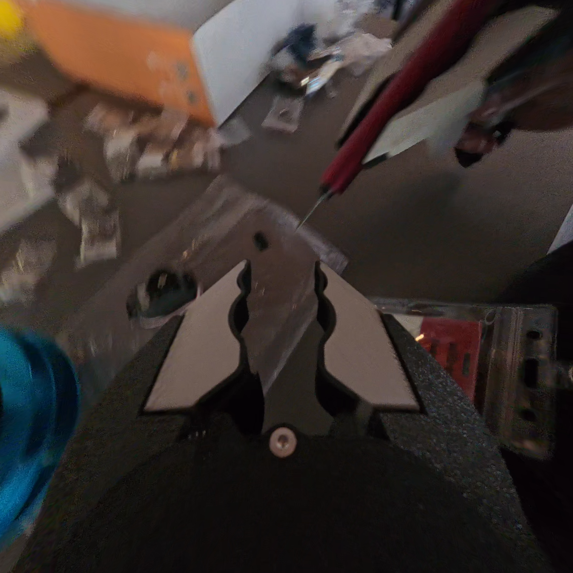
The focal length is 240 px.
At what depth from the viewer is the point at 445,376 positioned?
70mm

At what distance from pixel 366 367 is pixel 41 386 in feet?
0.560

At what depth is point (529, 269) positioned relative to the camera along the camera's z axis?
0.214 meters

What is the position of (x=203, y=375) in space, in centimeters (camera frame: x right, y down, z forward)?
(-2.4, 2.6, 7.0)

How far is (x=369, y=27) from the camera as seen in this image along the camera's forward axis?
37.0cm

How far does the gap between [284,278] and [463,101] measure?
0.162 m

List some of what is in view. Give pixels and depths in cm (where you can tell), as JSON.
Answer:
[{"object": "screwdriver", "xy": [387, 102], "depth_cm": 13.7}, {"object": "white box", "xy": [235, 55], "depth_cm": 27.3}, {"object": "clear plastic plate", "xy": [223, 223]}, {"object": "orange box", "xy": [108, 52], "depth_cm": 28.3}]

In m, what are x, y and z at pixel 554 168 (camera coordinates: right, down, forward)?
(0.285, -0.125, 0.255)

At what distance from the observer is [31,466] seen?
0.121 m

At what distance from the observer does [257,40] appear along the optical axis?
0.953 feet

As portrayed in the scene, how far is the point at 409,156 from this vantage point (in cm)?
27.1

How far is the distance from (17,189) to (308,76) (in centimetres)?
37.1

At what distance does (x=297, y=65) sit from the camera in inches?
12.28

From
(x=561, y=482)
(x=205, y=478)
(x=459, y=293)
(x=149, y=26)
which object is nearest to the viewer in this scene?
(x=205, y=478)

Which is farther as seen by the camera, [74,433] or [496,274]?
[496,274]

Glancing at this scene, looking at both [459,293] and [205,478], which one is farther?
[459,293]

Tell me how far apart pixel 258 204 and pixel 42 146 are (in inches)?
11.65

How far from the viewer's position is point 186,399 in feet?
0.209
